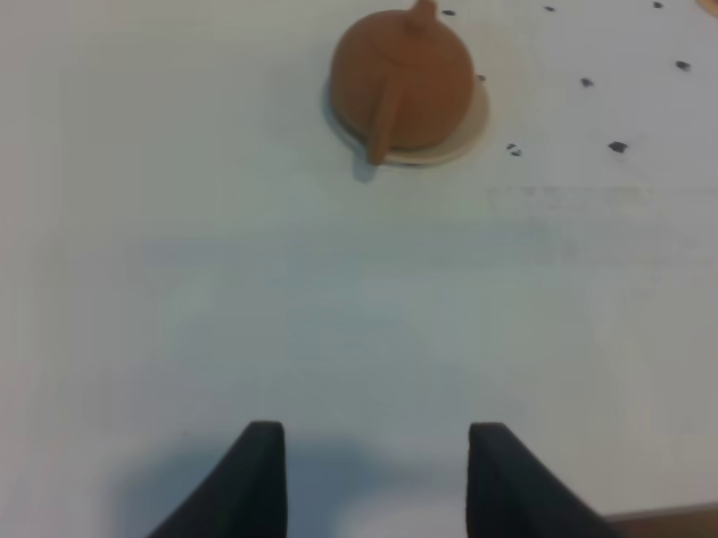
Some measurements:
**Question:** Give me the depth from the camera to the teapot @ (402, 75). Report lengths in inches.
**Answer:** about 16 inches

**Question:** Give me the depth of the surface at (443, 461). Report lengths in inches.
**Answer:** about 13 inches

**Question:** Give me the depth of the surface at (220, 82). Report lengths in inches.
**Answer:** about 18 inches

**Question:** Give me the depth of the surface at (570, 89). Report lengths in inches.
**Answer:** about 18 inches

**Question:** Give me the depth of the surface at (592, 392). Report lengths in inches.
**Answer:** about 14 inches

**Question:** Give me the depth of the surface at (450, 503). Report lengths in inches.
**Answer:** about 13 inches

